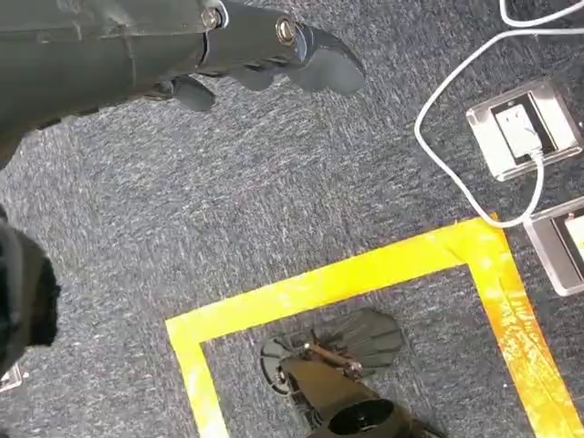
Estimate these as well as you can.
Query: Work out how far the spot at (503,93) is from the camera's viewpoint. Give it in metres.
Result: 0.510 metres.
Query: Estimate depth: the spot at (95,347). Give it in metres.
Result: 0.723 metres.
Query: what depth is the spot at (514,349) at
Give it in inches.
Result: 20.0 inches.
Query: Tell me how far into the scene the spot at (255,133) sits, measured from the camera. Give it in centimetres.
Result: 62.3 centimetres.
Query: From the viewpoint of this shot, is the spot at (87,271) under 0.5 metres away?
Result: No.
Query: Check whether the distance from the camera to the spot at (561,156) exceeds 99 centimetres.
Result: No.
